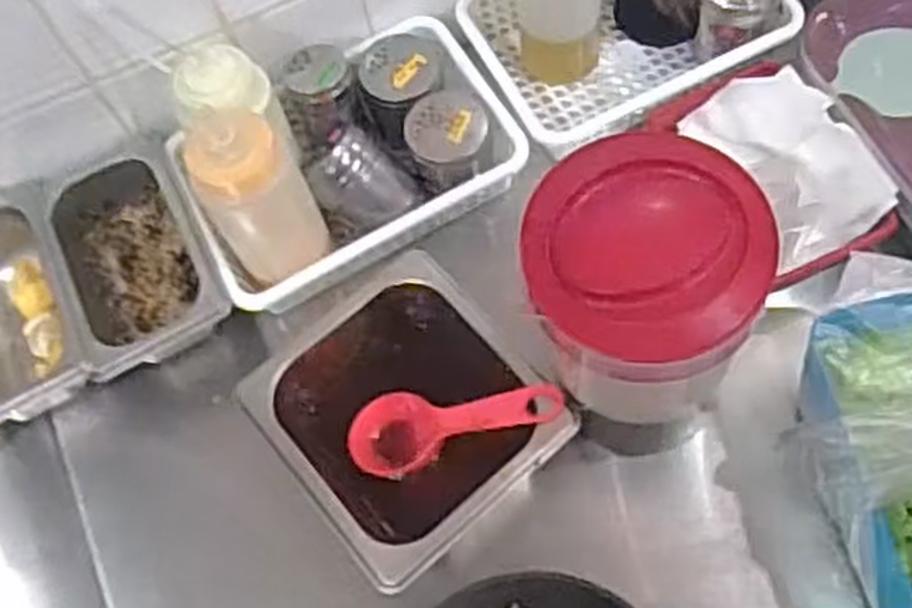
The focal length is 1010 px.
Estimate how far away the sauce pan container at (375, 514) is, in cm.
71.5
